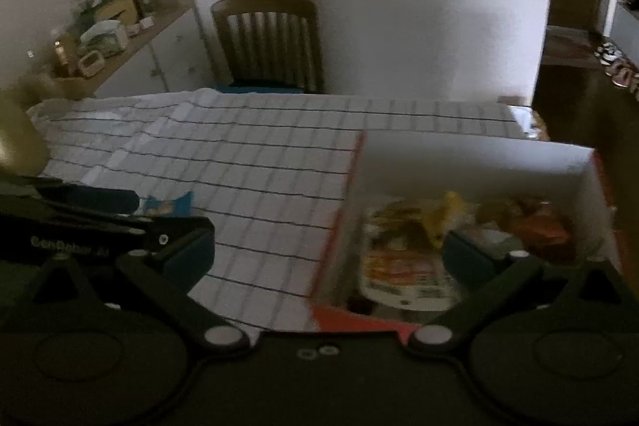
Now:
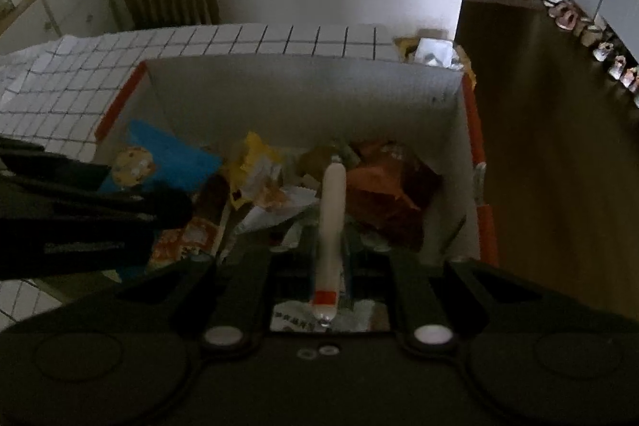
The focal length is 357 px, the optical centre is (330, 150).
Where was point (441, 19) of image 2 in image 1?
[519, 86]
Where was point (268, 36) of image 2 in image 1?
[418, 110]
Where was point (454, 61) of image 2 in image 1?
[532, 126]
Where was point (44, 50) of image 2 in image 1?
[180, 99]
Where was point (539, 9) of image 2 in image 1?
[596, 68]
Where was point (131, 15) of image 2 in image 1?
[231, 71]
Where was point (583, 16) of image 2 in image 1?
[636, 72]
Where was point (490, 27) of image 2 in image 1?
[553, 88]
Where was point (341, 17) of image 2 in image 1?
[432, 85]
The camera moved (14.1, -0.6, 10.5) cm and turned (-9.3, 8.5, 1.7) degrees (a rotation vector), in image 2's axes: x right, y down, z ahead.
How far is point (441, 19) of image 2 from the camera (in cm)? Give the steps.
In image 1: (519, 86)
Lens distortion: too large to triangulate
Estimated depth ~ 111.7 cm
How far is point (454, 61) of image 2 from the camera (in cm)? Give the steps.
In image 1: (532, 126)
Lens distortion: too large to triangulate
Estimated depth ~ 107.5 cm
